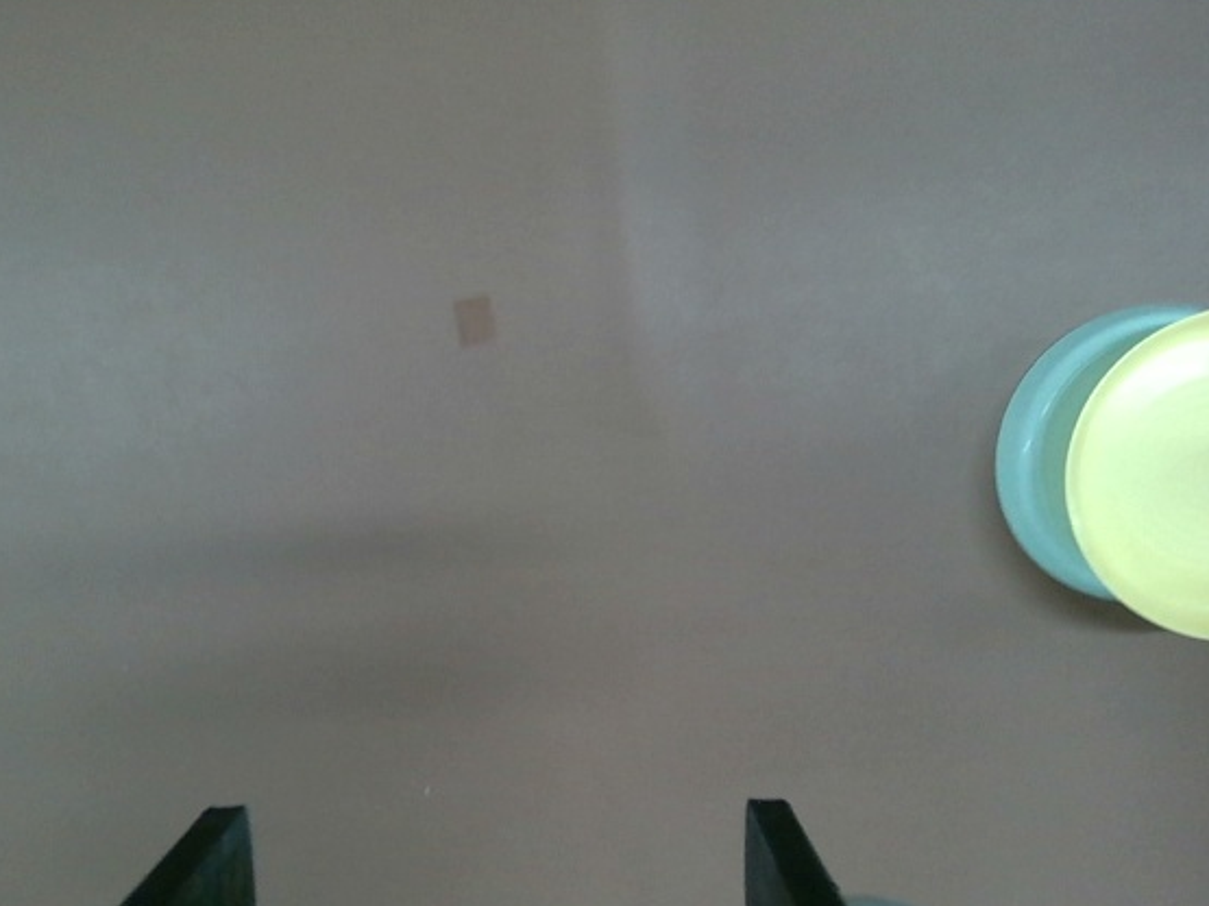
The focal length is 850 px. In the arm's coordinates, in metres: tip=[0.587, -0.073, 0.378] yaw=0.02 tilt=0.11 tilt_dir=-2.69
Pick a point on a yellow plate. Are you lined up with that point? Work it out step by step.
Yellow plate: at (1155, 458)
Where the gripper would land: (597, 517)
Error right in the picture ≈ 0.295 m
Error up in the picture ≈ 0.040 m
Picture right, in the arm's axes = (cos(yaw), sin(yaw)) = (cos(0.02), sin(0.02)) = (1.000, 0.020)
Picture up, in the arm's axes = (-sin(yaw), cos(yaw)) = (-0.020, 1.000)
Move = error right * picture right + error up * picture up = 0.295 * (1.000, 0.020) + 0.040 * (-0.020, 1.000) = (0.294, 0.046) m
New position = tip + move = (0.587, -0.073) + (0.294, 0.046) = (0.881, -0.027) m
Distance to move = sqrt(0.294^2 + 0.046^2) = 0.298 m
Lined up (within 0.02 m)? 0.298 >= 0.02, so no
